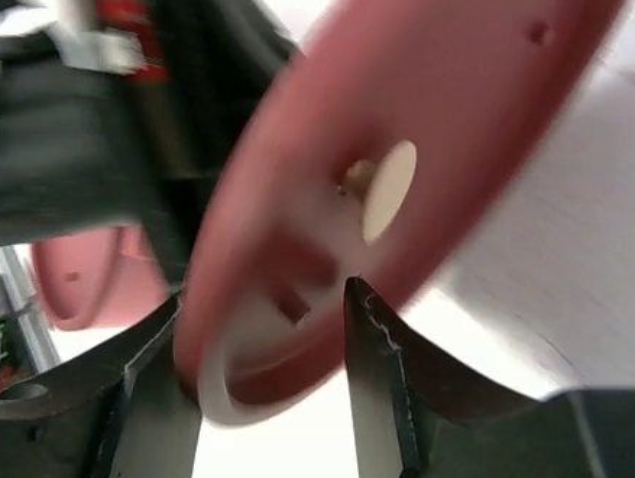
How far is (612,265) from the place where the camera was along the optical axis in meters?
0.17

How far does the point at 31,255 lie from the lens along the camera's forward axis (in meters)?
0.36

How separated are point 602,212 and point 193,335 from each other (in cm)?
13.0

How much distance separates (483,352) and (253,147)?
143 mm

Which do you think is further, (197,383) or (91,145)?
(91,145)

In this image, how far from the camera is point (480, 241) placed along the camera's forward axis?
197 mm

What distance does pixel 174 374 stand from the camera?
9.9 cm

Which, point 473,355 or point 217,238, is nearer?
point 217,238

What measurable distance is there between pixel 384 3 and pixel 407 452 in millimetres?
55

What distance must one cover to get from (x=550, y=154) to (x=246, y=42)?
10.3 cm

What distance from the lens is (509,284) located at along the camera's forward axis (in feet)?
0.62

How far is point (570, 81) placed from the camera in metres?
0.15

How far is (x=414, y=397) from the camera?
0.239ft

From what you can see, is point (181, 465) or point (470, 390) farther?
point (181, 465)

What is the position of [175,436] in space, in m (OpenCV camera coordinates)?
(-0.025, 0.034, 0.098)

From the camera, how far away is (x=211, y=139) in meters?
0.14

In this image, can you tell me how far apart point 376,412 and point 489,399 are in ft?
0.06

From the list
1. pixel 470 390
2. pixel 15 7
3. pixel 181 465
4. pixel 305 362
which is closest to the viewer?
pixel 470 390

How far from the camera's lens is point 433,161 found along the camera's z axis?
146 mm

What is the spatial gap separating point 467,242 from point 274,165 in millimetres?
136

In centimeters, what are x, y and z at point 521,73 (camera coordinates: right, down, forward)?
(5.1, -4.2, 14.2)

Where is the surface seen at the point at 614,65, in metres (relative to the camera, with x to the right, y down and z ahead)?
(0.087, -0.051, 0.167)

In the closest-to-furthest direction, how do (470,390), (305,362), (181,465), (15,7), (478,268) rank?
(470,390), (181,465), (15,7), (305,362), (478,268)
